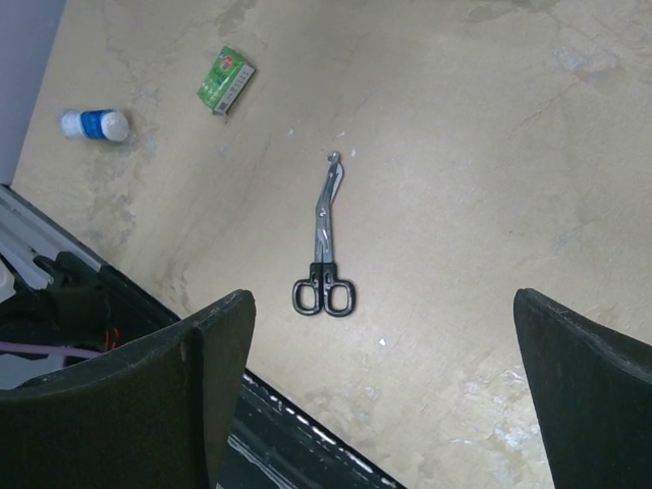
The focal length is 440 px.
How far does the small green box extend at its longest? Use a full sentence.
From one end to the other, the small green box is roughly 5.9 centimetres.
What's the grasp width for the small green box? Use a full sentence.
A gripper closing on the small green box needs an opening of about 3.5 centimetres.
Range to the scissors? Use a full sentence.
The distance from the camera to the scissors is 39.5 centimetres.
